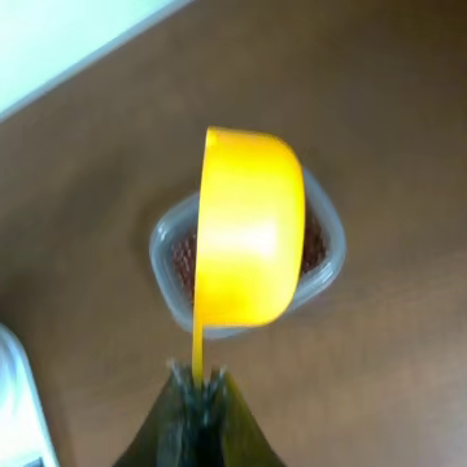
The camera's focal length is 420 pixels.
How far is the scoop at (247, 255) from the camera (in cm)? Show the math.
True size: about 2.9 cm
Edges: (196, 253), (299, 259)
Size in the image = sqrt((299 - 196)^2 + (259 - 253)^2) = 103 px
Distance from the camera = focal length * true size / size in the image = 420 * 2.9 / 103 = 11.8 cm
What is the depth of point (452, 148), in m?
0.398
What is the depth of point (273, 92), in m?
0.470
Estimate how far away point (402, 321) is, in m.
0.375
